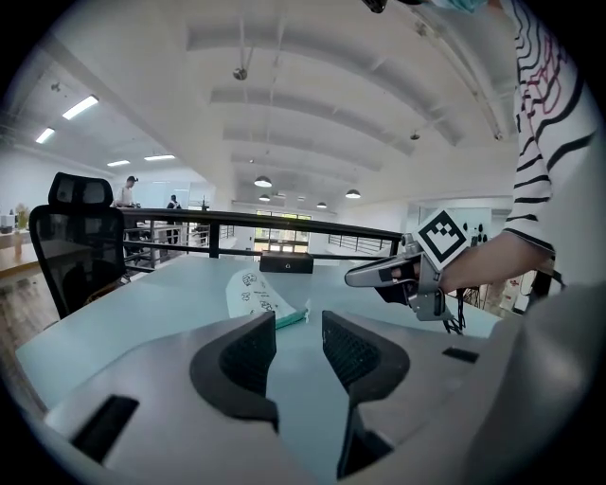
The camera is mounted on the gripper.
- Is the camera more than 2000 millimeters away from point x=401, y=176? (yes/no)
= Yes.
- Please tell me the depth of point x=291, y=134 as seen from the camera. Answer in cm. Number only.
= 362.8
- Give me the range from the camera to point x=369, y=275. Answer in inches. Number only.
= 8.4
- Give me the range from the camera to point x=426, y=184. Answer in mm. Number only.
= 3662
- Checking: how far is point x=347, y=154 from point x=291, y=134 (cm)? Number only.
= 197.8
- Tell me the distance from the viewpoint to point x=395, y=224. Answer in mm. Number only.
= 4705
